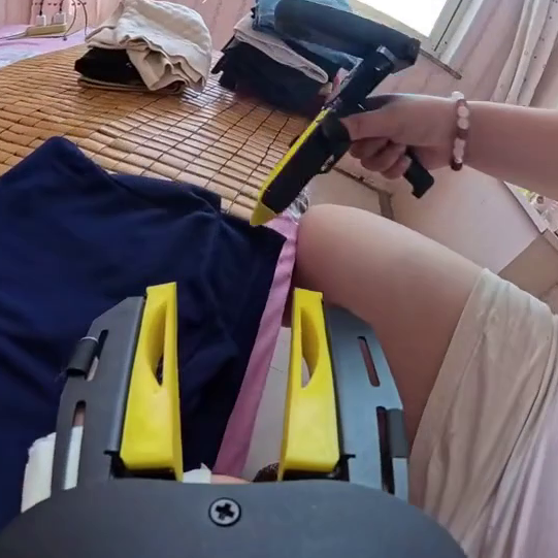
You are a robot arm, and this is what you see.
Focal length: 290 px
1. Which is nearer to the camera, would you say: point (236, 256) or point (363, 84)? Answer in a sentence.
Comparing how far point (236, 256) and point (363, 84) are from the camera, the nearer is point (363, 84).
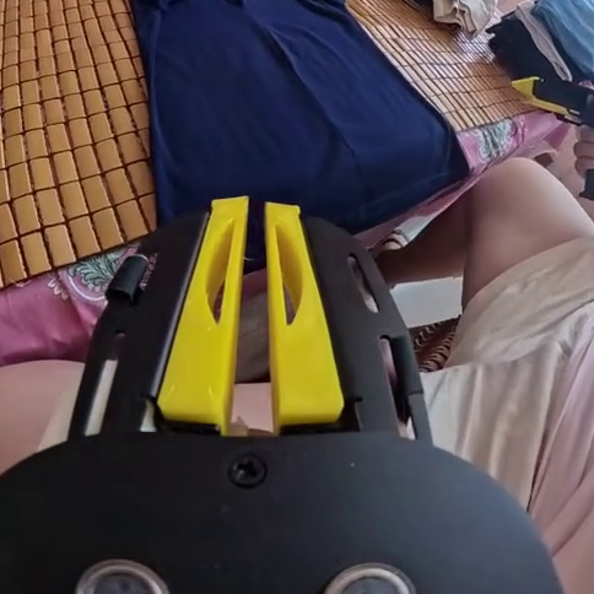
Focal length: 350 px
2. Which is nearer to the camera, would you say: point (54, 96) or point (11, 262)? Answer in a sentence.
Comparing how far point (54, 96) and point (11, 262) are from the camera, the nearer is point (11, 262).
